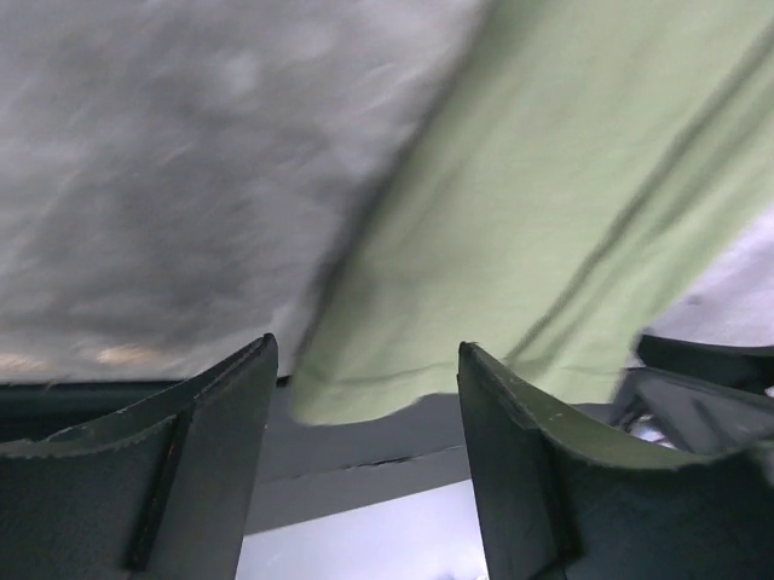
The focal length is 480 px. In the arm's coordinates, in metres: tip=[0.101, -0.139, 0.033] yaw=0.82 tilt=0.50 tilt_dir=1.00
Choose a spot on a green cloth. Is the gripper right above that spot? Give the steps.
Green cloth: pixel (593, 162)
Where the gripper would land: (332, 295)
Error right in the image ~ 0.109 m
Error up in the image ~ 0.025 m
Image right, in the arm's axes = (cos(yaw), sin(yaw)) = (cos(0.82), sin(0.82)) = (0.682, 0.731)
Image up, in the arm's axes = (-sin(yaw), cos(yaw)) = (-0.731, 0.682)
Move = error right * image right + error up * image up = 0.109 * (0.682, 0.731) + 0.025 * (-0.731, 0.682) = (0.056, 0.097) m
Target = tip + move = (0.101, -0.139) + (0.056, 0.097) = (0.157, -0.042) m
Length of the move = sqrt(0.056**2 + 0.097**2) = 0.112 m
Lined up (within 0.02 m)? 0.112 >= 0.02, so no
